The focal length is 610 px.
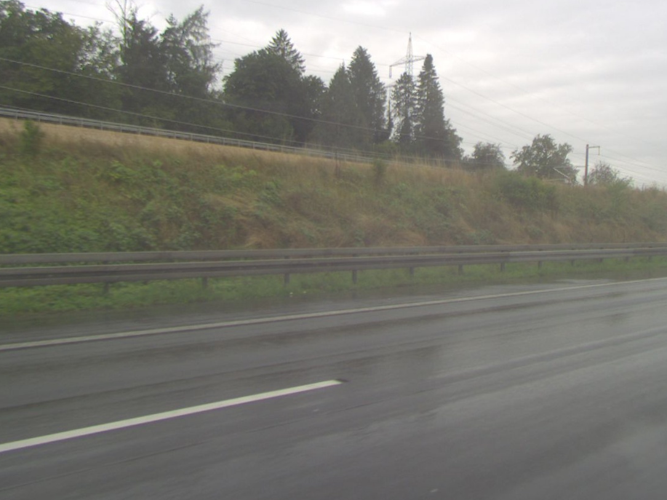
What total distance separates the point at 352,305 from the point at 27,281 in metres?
5.57

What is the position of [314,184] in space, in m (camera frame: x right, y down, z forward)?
(-0.64, -2.30, 22.17)

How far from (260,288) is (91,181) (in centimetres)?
677

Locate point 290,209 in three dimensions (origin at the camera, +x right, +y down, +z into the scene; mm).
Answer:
(-1360, -1255, 19645)

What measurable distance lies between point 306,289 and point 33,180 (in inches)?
306

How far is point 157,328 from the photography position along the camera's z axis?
28.7ft

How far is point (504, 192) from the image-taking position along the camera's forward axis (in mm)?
28315

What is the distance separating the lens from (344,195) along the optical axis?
22053 millimetres

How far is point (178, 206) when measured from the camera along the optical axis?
16.8 meters

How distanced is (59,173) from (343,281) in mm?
8393

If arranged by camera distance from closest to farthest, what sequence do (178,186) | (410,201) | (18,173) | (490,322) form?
(490,322), (18,173), (178,186), (410,201)

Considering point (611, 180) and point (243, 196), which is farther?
point (611, 180)

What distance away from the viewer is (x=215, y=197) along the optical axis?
17796mm

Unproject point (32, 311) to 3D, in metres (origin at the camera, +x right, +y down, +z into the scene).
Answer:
(-4.87, 0.96, 10.35)

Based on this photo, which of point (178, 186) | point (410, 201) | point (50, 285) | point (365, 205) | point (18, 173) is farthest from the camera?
point (410, 201)

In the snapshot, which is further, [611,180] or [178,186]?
[611,180]

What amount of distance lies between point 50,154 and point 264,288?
8.76m

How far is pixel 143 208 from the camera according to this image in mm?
16126

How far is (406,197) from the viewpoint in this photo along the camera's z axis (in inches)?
930

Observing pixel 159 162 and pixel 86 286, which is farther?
pixel 159 162

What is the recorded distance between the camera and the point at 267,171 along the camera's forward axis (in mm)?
22228

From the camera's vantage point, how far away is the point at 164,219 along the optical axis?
16023mm

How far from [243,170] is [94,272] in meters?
10.0
